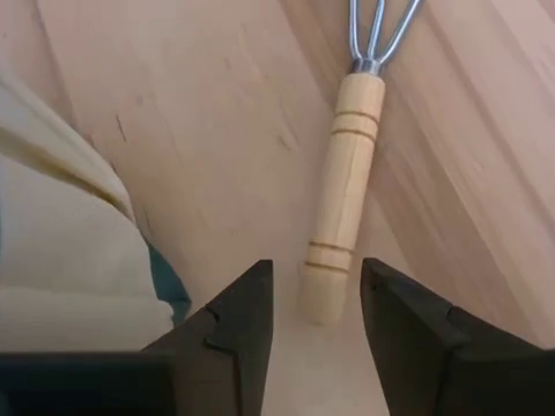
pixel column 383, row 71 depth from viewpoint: 14.9 centimetres
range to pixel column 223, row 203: 16.0 centimetres
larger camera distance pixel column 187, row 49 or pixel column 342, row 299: Pixel column 187, row 49
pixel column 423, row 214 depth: 14.0 centimetres
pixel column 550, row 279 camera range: 12.7 centimetres
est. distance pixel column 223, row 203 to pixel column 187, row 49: 7.4 centimetres
